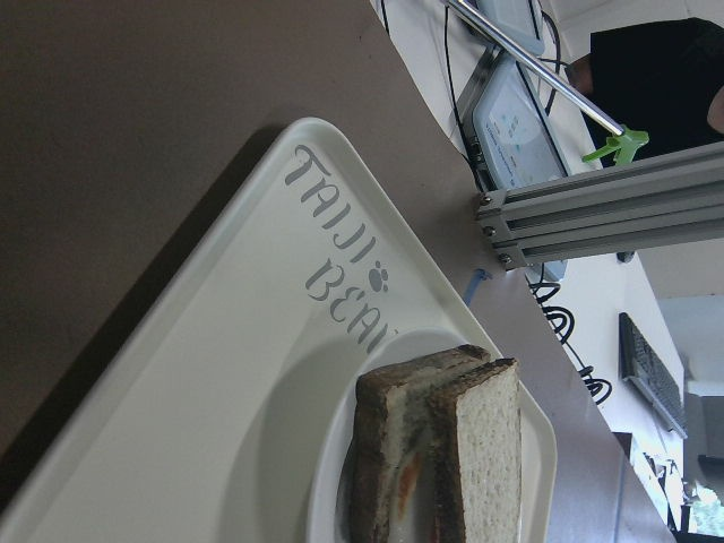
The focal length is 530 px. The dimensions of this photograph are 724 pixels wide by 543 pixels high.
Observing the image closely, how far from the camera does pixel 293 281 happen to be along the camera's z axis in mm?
278

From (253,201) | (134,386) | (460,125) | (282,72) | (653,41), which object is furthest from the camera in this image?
(653,41)

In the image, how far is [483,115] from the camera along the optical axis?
26.59 inches

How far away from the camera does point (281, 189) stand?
0.279 meters

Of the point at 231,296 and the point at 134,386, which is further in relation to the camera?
the point at 231,296

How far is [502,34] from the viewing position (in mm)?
700

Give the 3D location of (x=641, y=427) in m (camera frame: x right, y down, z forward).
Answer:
(0.595, 0.325, 1.117)

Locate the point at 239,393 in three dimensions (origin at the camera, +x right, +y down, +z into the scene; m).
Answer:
(-0.057, 0.055, 0.244)

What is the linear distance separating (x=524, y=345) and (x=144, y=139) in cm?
38.0

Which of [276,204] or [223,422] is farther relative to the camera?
[276,204]

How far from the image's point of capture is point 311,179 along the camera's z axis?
297 millimetres

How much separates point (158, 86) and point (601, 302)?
96.9 centimetres

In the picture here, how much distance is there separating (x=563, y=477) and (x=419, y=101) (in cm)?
38.8

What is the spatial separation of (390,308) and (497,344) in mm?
149

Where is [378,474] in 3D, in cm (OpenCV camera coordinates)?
(0.8, 9.8, 25.7)

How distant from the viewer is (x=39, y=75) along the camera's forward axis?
0.193m

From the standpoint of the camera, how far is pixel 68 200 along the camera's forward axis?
196mm

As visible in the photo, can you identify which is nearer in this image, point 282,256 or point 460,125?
point 282,256

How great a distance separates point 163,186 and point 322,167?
103 millimetres

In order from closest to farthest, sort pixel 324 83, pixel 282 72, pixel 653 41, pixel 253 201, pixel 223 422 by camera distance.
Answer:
pixel 223 422, pixel 253 201, pixel 282 72, pixel 324 83, pixel 653 41

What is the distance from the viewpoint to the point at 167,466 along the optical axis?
8.37 inches

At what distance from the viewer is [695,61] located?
116.3 cm

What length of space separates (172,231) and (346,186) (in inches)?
4.78
